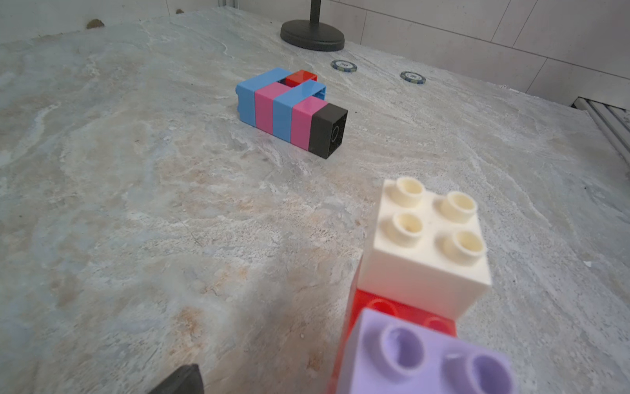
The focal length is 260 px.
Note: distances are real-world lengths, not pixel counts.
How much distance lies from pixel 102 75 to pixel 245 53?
6.62 inches

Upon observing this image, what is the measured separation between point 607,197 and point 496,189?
0.423 feet

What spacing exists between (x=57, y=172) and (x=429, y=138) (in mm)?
310

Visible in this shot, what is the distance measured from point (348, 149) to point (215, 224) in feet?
0.44

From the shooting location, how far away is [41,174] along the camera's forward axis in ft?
0.56

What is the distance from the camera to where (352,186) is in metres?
0.21

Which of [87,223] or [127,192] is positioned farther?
[127,192]

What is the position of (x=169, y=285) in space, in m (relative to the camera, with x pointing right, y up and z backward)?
(-0.071, -0.041, -0.129)

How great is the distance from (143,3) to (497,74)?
2.135ft

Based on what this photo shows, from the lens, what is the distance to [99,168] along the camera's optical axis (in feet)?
0.60

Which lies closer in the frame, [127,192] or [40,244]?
[40,244]

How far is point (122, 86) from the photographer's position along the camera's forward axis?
26.7cm

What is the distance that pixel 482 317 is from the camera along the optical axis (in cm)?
13.8

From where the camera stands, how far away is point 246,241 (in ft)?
0.51

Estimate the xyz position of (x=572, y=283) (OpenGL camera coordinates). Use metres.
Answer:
(0.173, -0.054, -0.165)

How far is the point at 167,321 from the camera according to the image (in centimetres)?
11.6

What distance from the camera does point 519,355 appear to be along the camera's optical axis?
125 millimetres

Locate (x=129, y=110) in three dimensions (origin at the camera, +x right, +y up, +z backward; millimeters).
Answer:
(-158, 68, -239)

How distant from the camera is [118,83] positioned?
26.9 cm

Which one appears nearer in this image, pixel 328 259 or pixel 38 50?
pixel 328 259

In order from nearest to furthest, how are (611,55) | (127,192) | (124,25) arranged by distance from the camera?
(127,192) < (124,25) < (611,55)

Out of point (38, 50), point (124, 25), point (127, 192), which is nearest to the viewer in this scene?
point (127, 192)

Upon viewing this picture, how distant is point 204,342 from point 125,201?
10.3cm
